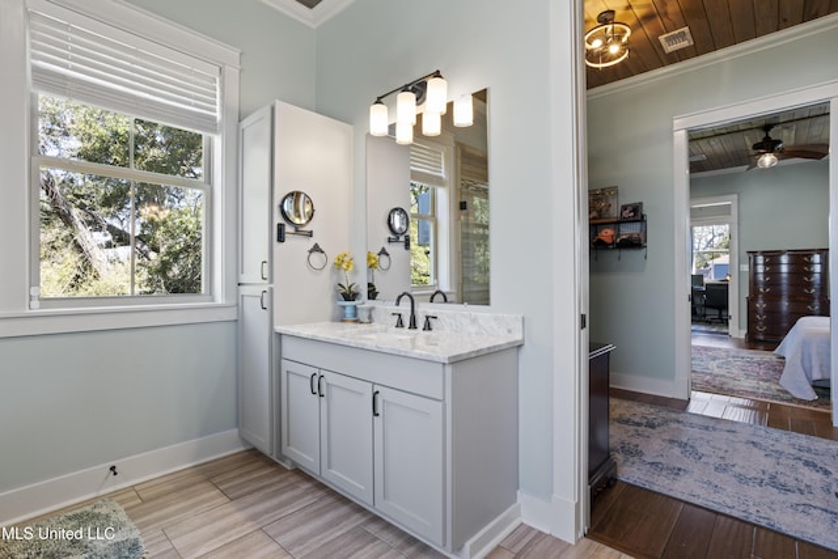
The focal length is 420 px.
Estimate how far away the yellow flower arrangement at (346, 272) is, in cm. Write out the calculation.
Endpoints: (342, 252), (350, 301)
Actual size ≈ 32.7 cm
Size in the image = √((350 − 342)² + (301 − 252)²) = 50 px
Distance from the camera = focal length × actual size ÷ size in the image = 420 × 32.7 ÷ 50 = 274.7 cm
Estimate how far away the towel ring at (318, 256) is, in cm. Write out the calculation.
Endpoints: (316, 242), (316, 271)
Actual size ≈ 17.8 cm
Size in the image = 271 − 242 = 29 px
Distance from the camera = focal length × actual size ÷ size in the image = 420 × 17.8 ÷ 29 = 257.8 cm
